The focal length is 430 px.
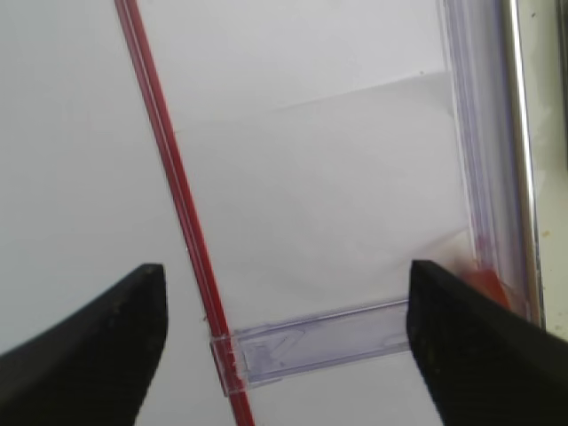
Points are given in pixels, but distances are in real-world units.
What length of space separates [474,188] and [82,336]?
0.746ft

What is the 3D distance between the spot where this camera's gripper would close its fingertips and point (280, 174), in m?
0.133

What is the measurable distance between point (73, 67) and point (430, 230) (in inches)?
8.62

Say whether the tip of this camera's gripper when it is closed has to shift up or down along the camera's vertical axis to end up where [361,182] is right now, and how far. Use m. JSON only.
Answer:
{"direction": "up", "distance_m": 0.034}

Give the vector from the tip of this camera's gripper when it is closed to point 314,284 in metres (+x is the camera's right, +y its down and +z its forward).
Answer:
(0.017, 0.028, 0.144)

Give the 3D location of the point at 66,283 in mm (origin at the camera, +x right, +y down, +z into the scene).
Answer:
(-131, 55, 263)

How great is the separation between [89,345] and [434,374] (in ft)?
0.251

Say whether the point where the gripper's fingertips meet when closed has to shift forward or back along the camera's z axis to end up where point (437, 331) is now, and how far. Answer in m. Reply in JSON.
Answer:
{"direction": "back", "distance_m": 0.021}

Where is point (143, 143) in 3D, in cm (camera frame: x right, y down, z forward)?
(-7.9, -2.7, 24.3)

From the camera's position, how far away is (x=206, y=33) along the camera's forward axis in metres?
0.230

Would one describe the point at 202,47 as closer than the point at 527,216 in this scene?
Yes

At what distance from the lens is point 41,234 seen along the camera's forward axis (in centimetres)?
25.6

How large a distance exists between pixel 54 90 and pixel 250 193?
11.9 centimetres

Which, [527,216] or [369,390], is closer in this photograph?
[527,216]

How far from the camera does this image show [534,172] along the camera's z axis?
248 millimetres

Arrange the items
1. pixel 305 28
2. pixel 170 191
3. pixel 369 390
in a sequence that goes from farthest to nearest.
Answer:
pixel 369 390
pixel 170 191
pixel 305 28

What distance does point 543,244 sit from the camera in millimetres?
258

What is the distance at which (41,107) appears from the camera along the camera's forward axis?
0.781ft

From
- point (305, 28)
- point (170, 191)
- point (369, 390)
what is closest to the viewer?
point (305, 28)

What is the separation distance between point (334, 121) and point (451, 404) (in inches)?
6.68

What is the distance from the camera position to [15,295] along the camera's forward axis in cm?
26.5

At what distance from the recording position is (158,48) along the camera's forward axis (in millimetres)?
231

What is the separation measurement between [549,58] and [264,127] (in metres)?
0.156

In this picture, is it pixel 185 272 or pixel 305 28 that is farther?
pixel 185 272

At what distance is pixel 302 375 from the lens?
0.920 feet

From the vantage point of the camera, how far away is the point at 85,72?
23.4 centimetres

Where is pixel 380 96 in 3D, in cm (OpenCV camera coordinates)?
(5.2, -5.2, 23.9)
